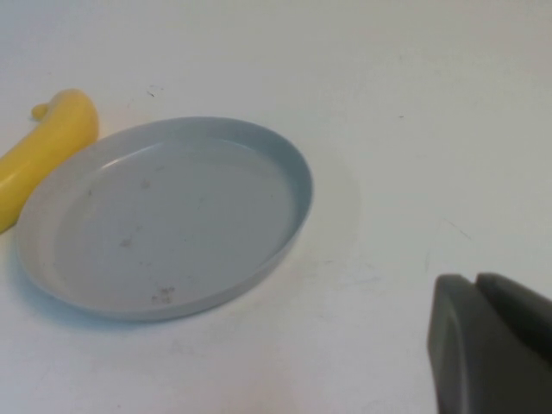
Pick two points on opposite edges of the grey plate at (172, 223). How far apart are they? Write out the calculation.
Actual span ≈ 18.5 cm
Edge pixels: (19, 261), (311, 179)
Apparent span = √((311 - 19)² + (261 - 179)²) = 303 px
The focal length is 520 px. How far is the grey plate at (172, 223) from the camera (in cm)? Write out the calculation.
Distance = focal length × actual span / apparent span = 520 × 18.5 / 303 = 31.7 cm
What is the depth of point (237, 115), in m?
0.431
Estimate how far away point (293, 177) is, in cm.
35.2
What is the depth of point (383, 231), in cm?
31.9
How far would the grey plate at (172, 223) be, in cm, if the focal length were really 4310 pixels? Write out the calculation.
Distance = focal length × actual span / apparent span = 4310 × 18.5 / 303 = 263.2 cm
